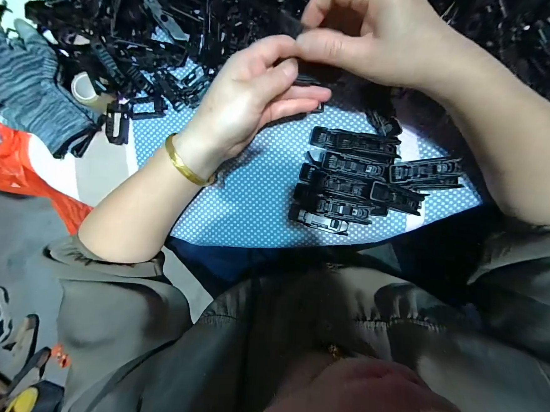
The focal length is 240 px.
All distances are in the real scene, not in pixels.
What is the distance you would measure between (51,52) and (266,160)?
26.9cm

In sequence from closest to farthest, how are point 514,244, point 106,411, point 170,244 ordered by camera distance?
point 106,411
point 514,244
point 170,244

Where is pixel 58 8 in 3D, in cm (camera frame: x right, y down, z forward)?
(-26.4, -24.1, 28.8)

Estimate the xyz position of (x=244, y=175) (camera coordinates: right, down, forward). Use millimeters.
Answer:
(-36, -36, 276)

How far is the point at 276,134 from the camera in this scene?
270 mm

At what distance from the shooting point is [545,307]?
180 mm

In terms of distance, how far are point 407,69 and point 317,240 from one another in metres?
0.175

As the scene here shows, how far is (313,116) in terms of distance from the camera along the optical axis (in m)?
0.266

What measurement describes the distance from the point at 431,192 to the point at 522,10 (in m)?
0.168

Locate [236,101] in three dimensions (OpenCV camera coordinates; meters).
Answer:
(-0.028, -0.078, 0.177)

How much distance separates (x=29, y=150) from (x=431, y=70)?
46.1cm

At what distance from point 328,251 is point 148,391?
0.386m

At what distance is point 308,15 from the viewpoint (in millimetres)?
186

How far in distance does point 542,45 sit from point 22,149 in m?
0.585

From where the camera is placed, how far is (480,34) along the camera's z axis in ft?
0.705

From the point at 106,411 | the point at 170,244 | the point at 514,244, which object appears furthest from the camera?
the point at 170,244

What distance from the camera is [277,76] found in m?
0.190

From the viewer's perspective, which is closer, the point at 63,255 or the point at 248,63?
the point at 248,63

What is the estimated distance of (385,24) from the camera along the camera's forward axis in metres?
0.159

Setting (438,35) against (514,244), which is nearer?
(438,35)

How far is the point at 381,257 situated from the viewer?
1.492ft

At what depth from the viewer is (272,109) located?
0.225 metres
